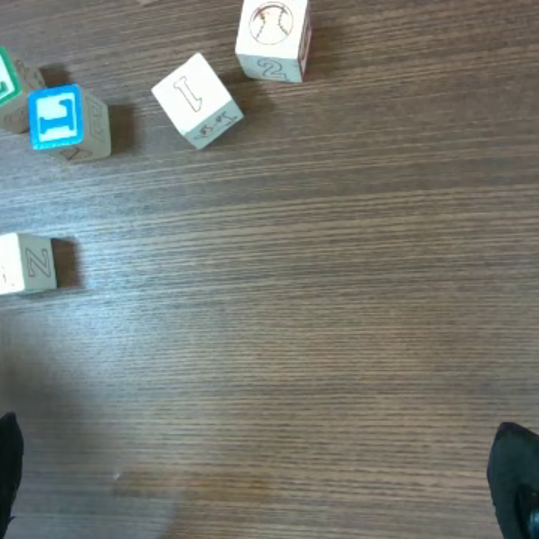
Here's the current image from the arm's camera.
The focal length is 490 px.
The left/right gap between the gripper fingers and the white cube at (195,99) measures three centimetres left.
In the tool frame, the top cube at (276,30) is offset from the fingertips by one centimetre right, eight centimetres up and eighteen centimetres forward.
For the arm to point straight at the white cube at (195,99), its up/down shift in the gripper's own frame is five centimetres up.
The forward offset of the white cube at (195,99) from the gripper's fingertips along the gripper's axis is seventeen centimetres.
